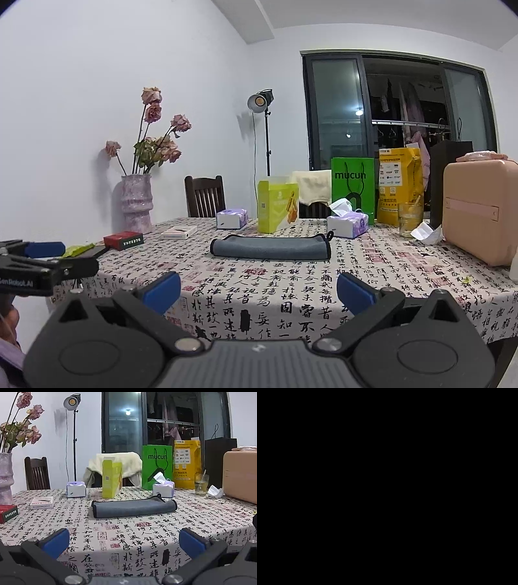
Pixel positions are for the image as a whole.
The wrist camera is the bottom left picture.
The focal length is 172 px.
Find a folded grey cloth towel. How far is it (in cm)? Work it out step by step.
Location: (133, 509)
Edges: (92, 511), (176, 501)
Size in pixels = sqrt((176 - 92)**2 + (511 - 501)**2) = 85 px
Physical size ~ 29.4 cm
Depth = focal length * physical size / size in pixels = 172 * 29.4 / 85 = 59.5 cm
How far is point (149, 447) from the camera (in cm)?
99.0
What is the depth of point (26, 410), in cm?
103.0
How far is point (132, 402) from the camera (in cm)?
242.2
